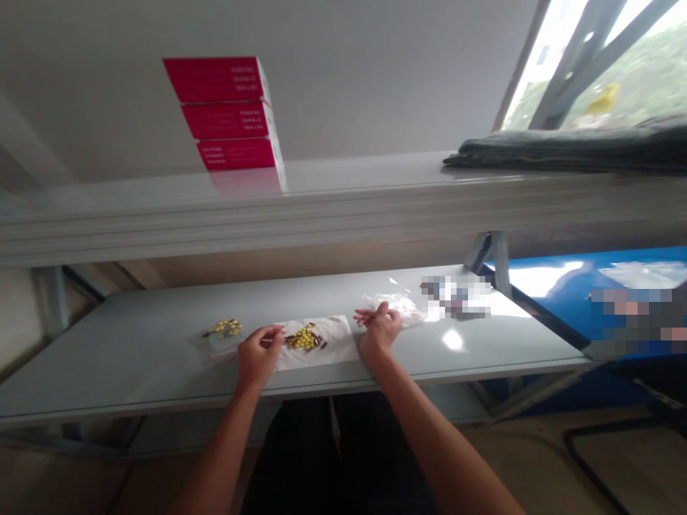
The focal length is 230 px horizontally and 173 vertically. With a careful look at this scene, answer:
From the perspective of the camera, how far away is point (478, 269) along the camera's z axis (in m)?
0.756

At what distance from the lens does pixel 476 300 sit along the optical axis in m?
0.594

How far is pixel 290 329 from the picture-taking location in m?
0.507

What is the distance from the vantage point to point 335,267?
0.970 m

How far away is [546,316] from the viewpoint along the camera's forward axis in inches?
21.37

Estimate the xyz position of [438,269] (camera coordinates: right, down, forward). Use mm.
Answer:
(290, 52, 732)

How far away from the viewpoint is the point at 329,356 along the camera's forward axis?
447 millimetres

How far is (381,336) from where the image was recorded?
424 mm

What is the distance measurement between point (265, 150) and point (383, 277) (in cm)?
49.9

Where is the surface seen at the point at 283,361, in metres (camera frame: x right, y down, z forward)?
(-0.118, 0.269, 0.433)

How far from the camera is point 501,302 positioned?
0.594 meters

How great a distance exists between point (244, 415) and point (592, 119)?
77.3 centimetres

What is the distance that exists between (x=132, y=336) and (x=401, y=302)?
0.653 meters

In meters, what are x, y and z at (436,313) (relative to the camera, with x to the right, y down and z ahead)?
(0.218, 0.177, 0.559)

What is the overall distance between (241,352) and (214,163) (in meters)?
0.420

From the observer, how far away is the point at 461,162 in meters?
0.221

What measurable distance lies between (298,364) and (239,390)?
0.372 feet
